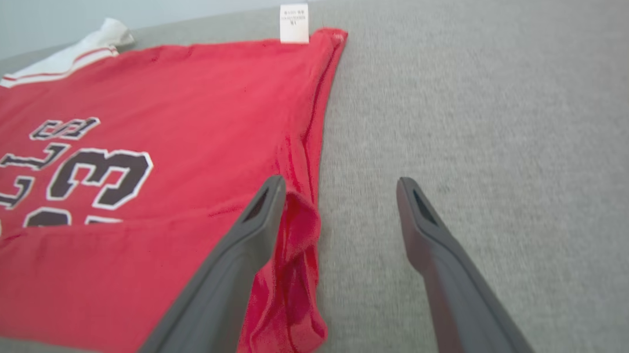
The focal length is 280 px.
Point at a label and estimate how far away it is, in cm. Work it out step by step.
Pixel: (295, 11)
Endpoints: (294, 4), (294, 43)
Size in pixels = 43 − 4 = 39 px
Actual size ≈ 3.2 cm
Distance from the camera = focal length × actual size ÷ size in pixels = 280 × 3.2 ÷ 39 = 23.0 cm
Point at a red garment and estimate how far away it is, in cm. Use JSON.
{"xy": [155, 136], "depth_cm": 20.5}
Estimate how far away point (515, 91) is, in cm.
19.1
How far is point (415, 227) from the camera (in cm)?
8.5
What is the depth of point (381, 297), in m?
0.13
